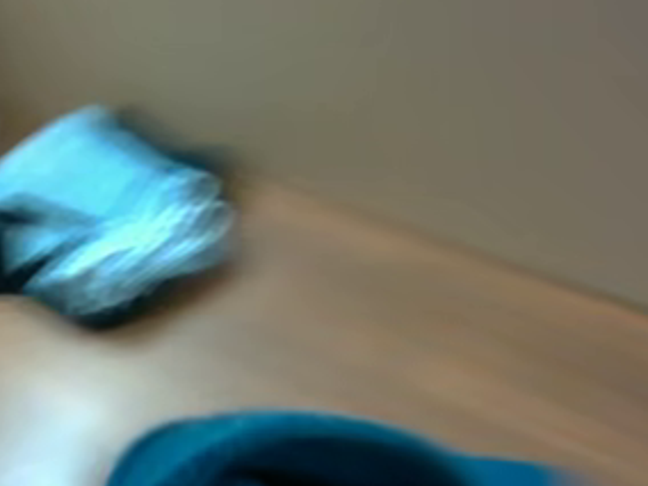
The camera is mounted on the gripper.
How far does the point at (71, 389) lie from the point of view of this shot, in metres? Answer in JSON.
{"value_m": 0.741}
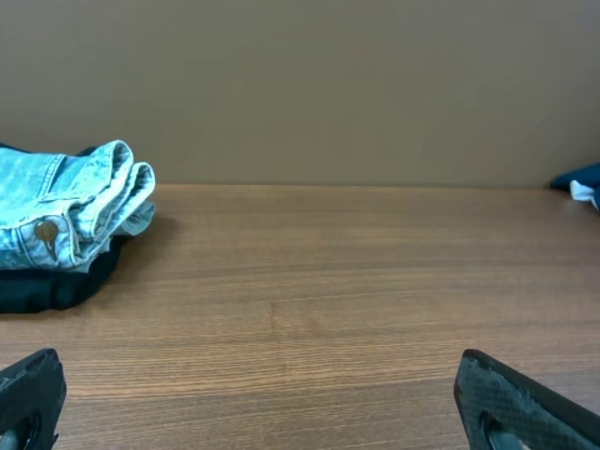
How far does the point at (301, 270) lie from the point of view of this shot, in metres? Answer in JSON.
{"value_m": 0.443}
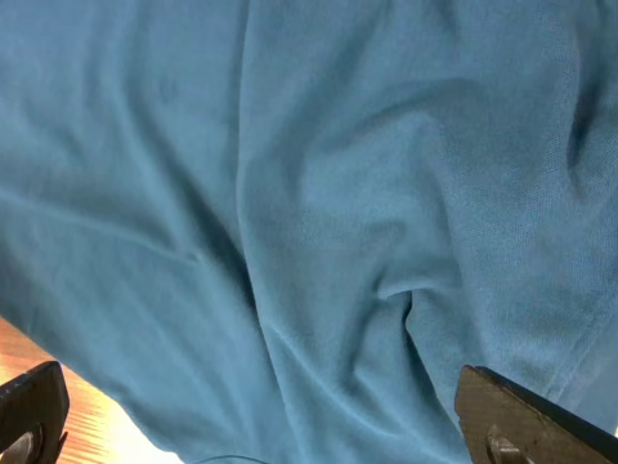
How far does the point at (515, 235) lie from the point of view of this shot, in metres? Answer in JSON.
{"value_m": 0.251}
